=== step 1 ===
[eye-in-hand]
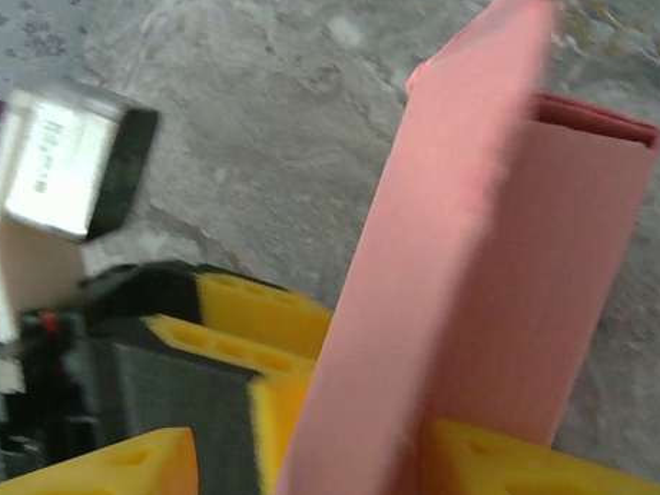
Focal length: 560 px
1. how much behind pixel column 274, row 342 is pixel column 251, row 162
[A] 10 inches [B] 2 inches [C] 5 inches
C
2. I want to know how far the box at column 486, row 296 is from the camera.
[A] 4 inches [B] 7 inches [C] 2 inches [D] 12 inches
A
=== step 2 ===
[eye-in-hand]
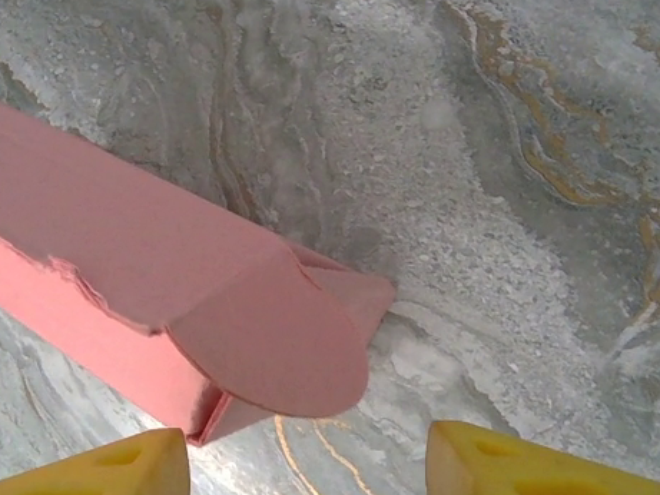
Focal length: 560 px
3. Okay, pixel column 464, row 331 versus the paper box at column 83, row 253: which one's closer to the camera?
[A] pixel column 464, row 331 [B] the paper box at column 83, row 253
B
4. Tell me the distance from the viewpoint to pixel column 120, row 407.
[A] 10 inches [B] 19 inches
A
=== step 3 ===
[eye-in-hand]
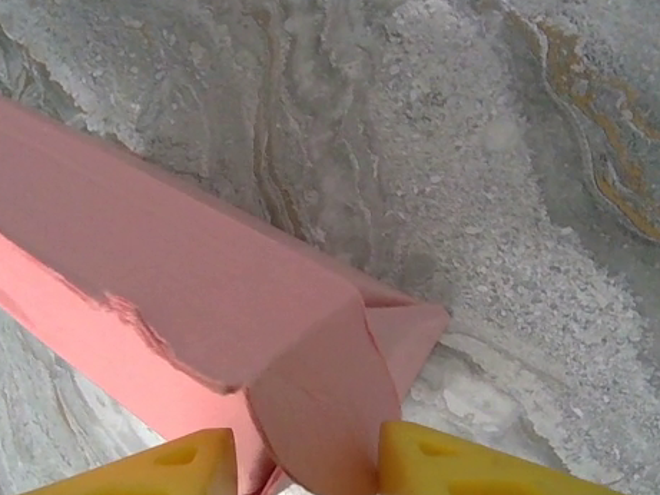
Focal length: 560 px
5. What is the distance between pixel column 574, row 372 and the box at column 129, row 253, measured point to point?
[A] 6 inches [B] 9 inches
A
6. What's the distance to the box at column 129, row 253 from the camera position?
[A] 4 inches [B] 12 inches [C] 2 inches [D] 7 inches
A
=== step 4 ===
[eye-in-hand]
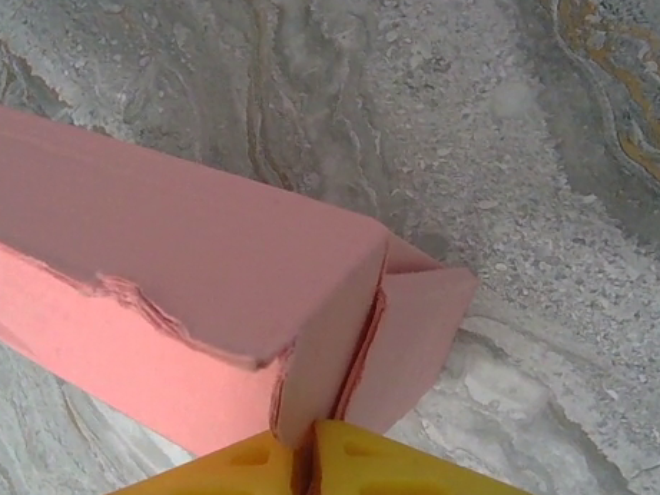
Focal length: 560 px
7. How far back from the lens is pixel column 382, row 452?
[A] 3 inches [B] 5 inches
A
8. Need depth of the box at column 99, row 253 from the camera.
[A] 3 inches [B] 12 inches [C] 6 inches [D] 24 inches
A
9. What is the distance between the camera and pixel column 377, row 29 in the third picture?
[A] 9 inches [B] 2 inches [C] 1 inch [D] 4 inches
A
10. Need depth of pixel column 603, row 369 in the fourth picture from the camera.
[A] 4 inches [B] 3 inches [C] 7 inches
C
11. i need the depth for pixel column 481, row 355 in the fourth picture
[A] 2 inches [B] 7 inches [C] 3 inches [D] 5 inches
B
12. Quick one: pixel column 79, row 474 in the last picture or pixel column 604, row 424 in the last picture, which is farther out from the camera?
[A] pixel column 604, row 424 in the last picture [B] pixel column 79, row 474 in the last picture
B
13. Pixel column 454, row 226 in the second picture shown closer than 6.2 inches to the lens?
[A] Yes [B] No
B
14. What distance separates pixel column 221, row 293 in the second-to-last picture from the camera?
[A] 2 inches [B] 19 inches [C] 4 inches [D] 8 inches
C
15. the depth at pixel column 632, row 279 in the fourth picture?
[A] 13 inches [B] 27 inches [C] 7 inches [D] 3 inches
C
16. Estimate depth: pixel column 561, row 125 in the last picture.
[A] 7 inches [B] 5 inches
A
